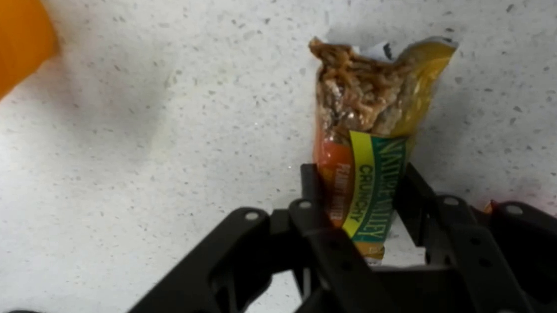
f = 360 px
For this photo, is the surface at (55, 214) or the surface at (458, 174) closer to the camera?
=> Pretty sure it's the surface at (458, 174).
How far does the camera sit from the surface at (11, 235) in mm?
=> 281 mm.
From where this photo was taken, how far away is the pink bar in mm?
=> I'd need a view that shows the pink bar, and this one doesn't.
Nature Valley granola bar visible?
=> Yes
